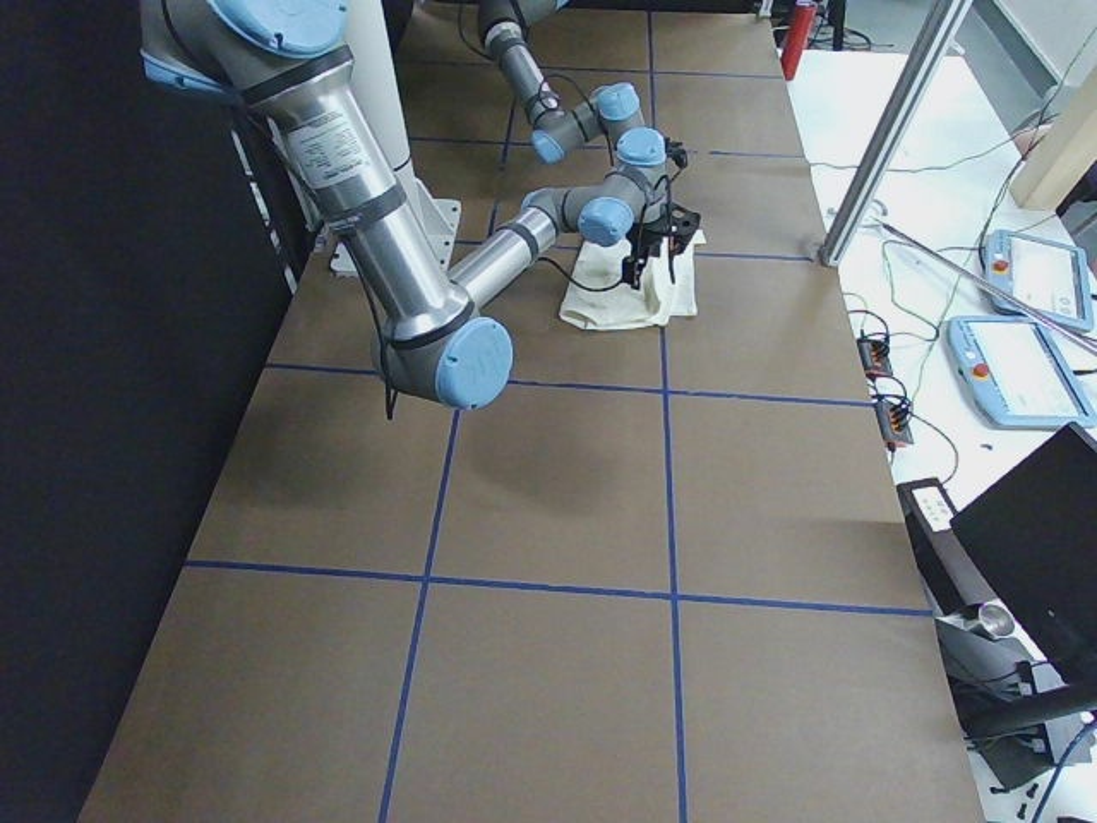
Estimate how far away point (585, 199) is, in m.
1.008
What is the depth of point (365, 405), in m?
1.215
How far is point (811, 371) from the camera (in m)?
1.265
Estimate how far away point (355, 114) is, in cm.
63.2
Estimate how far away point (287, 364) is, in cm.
126.4
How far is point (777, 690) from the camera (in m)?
0.926
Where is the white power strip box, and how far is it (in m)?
(936, 510), 1.129 m
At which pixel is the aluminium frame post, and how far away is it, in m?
(887, 129), 1.166 m
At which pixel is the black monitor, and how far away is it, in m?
(1034, 532), 0.866 m
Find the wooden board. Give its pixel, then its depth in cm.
(1063, 153), 159.4 cm
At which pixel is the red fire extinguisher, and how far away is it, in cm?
(801, 24), 196.4 cm
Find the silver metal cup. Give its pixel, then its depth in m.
(995, 618), 1.065 m
